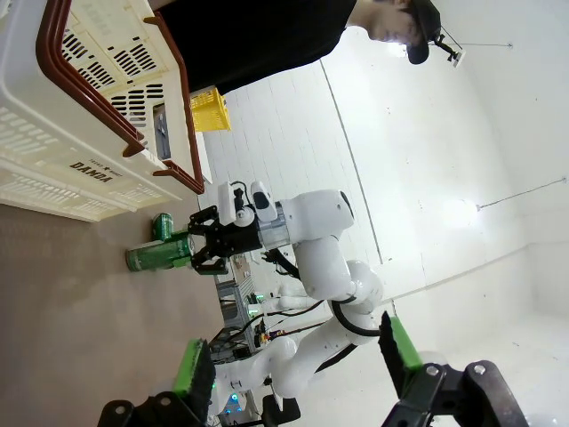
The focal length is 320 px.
**Depth-wise, the basket at 81,116 or the held can at 161,255: which comes first?**
basket

**Give me the depth of the spot at 282,91. [cm]**
438

**Are the camera and the spot at 459,14 separated by more than 930cm? (yes/no)**
No.

**What's the distance to the spot at 500,240 from the camera position (cm)?**
394

**depth check: the spot at 321,118 vs the spot at 42,296, which is farther**
spot at 321,118

